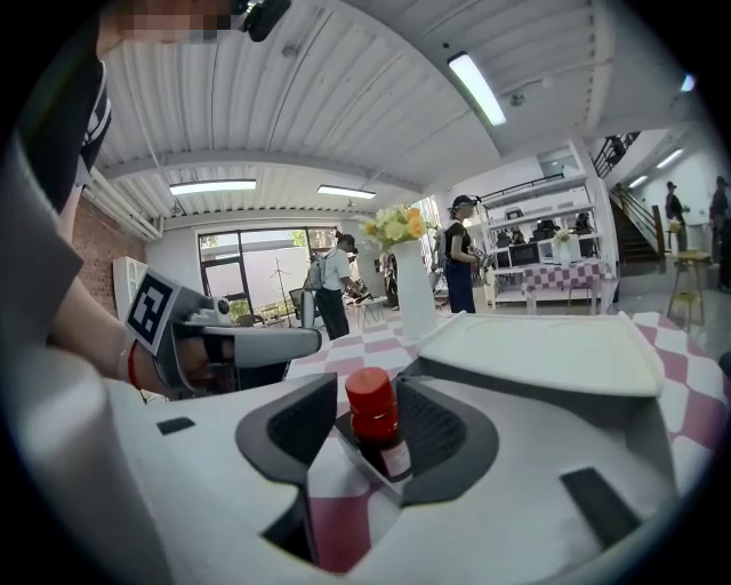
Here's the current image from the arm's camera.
Guess how far the surface at (374,176) is from the lens. 9.3ft.
How far is the surface at (407,165) from where the picture was taken? 9.3ft.
what is distance of the surface at (326,185) to the camera 8.6ft.
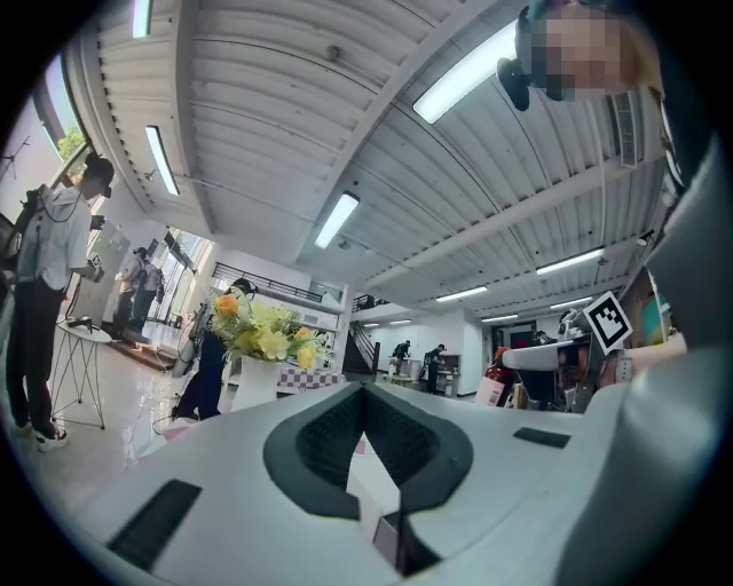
Guess how far the surface at (369,168) is from the lens. 5.6ft.
How far is the surface at (233,160) from where the picture was taken? 5.2ft.
what is distance of the surface at (446,263) to the camera 10.8ft.
